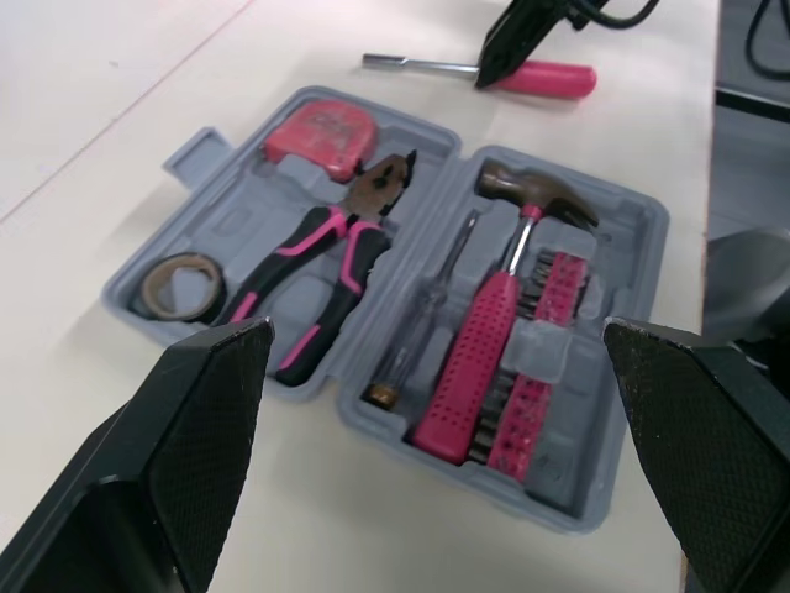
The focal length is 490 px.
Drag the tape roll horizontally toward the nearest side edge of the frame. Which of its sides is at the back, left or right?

right

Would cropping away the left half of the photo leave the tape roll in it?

no

